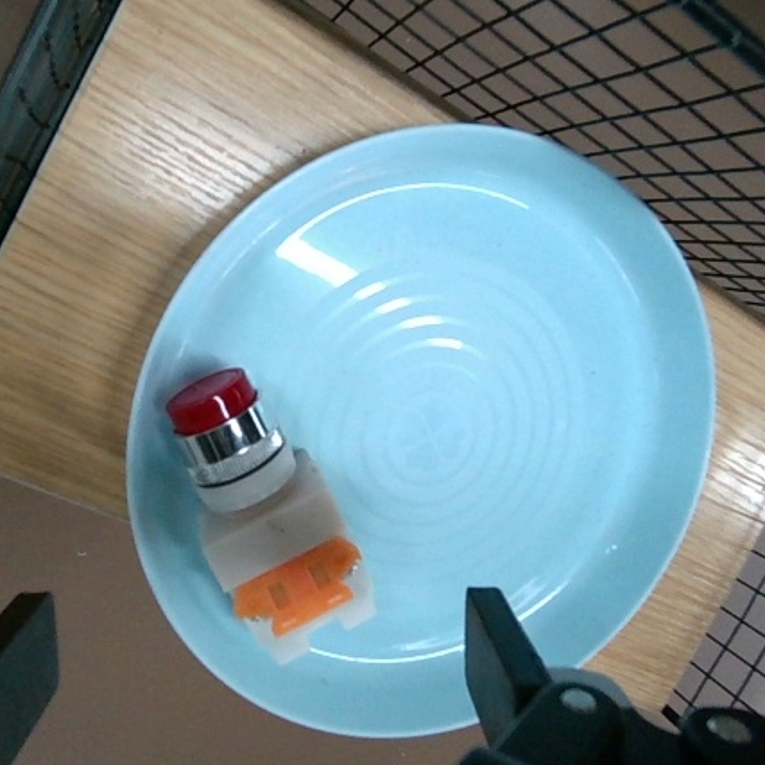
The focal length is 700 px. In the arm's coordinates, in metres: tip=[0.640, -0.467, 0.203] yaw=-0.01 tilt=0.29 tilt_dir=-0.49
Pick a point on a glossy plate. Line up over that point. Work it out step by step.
Glossy plate: pixel (482, 425)
Where the gripper would land: (252, 569)
Gap right in the image ≈ 0.082 m
Gap up in the image ≈ 0.020 m
Image right, in the arm's axes = (cos(yaw), sin(yaw)) = (cos(-0.01), sin(-0.01)) = (1.000, -0.010)
Image up, in the arm's axes = (-sin(yaw), cos(yaw)) = (0.010, 1.000)
Move = gap right × image right + gap up × image up = 0.082 × (1.000, -0.010) + 0.020 × (0.010, 1.000) = (0.082, 0.019) m
Goal = tip + move = (0.640, -0.467) + (0.082, 0.019) = (0.722, -0.448) m
Length of the move = √(0.082² + 0.019²) = 0.084 m
Lined up before moving (within 0.02 m)? 0.084 ≥ 0.02, so no
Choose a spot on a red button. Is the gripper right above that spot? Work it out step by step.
Red button: pixel (260, 506)
Where the gripper would land: (252, 569)
Gap right in the image ≈ 0.004 m
Gap up in the image ≈ 0.015 m
Image right, in the arm's axes = (cos(yaw), sin(yaw)) = (cos(-0.01), sin(-0.01)) = (1.000, -0.010)
Image up, in the arm's axes = (-sin(yaw), cos(yaw)) = (0.010, 1.000)
Move = gap right × image right + gap up × image up = 0.004 × (1.000, -0.010) + 0.015 × (0.010, 1.000) = (0.004, 0.015) m
Goal = tip + move = (0.640, -0.467) + (0.004, 0.015) = (0.644, -0.452) m
Length of the move = √(0.004² + 0.015²) = 0.016 m
Lined up (within 0.02 m)? 0.016 < 0.02, so yes
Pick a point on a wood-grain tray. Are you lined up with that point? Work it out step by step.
Wood-grain tray: pixel (88, 248)
Where the gripper would land: (252, 569)
Gap right in the image ≈ -0.035 m
Gap up in the image ≈ 0.082 m
Image right, in the arm's axes = (cos(yaw), sin(yaw)) = (cos(-0.01), sin(-0.01)) = (1.000, -0.010)
Image up, in the arm's axes = (-sin(yaw), cos(yaw)) = (0.010, 1.000)
Move = gap right × image right + gap up × image up = -0.035 × (1.000, -0.010) + 0.082 × (0.010, 1.000) = (-0.034, 0.082) m
Goal = tip + move = (0.640, -0.467) + (-0.034, 0.082) = (0.606, -0.385) m
Length of the move = √((-0.034)² + 0.082²) = 0.089 m
Lined up (within 0.02 m)? 0.089 ≥ 0.02, so no
